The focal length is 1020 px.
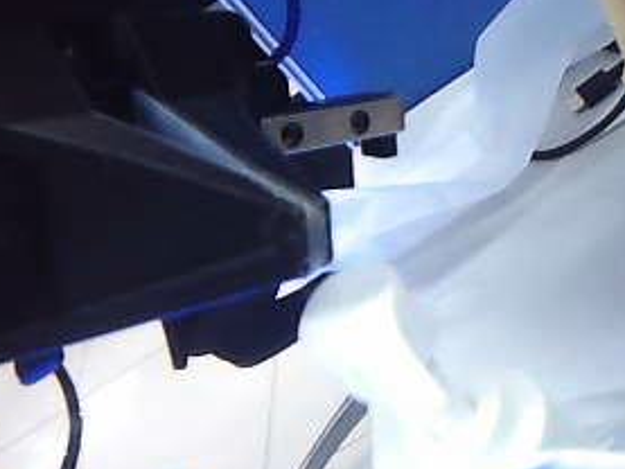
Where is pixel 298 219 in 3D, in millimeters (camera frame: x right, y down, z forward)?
(-2, -2, 154)

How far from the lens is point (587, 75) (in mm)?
472

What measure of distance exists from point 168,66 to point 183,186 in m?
0.050

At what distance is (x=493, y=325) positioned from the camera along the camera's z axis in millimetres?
408

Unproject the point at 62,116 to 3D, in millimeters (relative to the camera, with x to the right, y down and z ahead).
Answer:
(-42, -20, 184)

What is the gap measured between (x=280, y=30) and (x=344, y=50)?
3.6cm

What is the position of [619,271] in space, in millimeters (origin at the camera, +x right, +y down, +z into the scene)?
(115, 15, 378)

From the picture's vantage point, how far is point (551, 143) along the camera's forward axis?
0.465 metres

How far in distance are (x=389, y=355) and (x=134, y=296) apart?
45 millimetres

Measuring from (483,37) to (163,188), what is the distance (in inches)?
14.57

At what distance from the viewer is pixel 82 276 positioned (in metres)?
0.189

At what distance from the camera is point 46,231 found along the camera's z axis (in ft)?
0.647

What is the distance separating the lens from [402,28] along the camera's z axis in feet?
1.835

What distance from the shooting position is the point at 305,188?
160mm

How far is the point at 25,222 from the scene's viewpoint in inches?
7.94

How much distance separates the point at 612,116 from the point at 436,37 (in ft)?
0.490

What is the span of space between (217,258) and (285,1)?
412 millimetres

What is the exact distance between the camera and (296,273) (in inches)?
6.12
